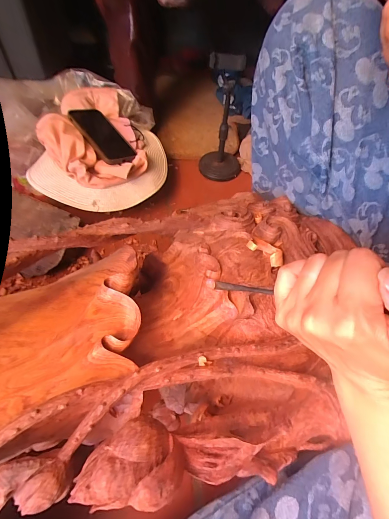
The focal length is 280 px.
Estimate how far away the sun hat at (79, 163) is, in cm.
62.2
